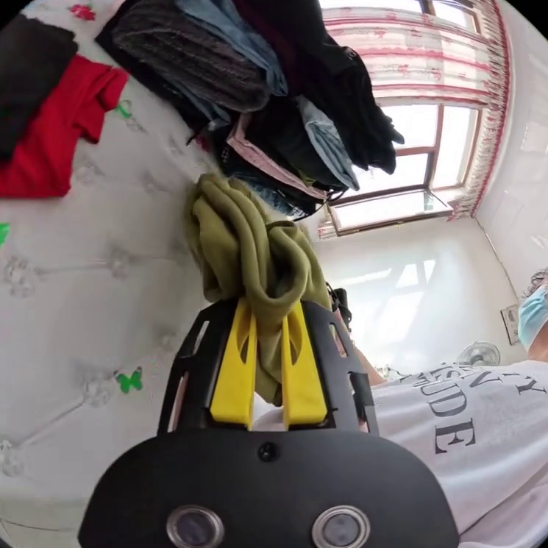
Can you tell how far the point at (370, 285) is from the camera? Reply in plain English.

That's 7.9 ft.

In the actual world, the point at (296, 209) is how far from the point at (419, 147)? Reply in plain English.

About 7.0 ft.

Please determine whether the point at (121, 133) is closer to the camera than the point at (346, 246).

Yes

Where along the depth axis is the point at (419, 147), counting from the camera? Reply in plain English.

5.5 ft, roughly.

Estimate how far the point at (350, 115) lies from the point at (346, 246) in the physical scene. Reply in plain English.

Best guess: 8.2 ft.

If you measured from the camera, would the point at (354, 277) or the point at (350, 115) be closer? Reply in plain English.

I'd say the point at (350, 115).

Give the depth of the point at (296, 209) relative to the camera. Reply in plain English.

Roughly 2.4 ft.

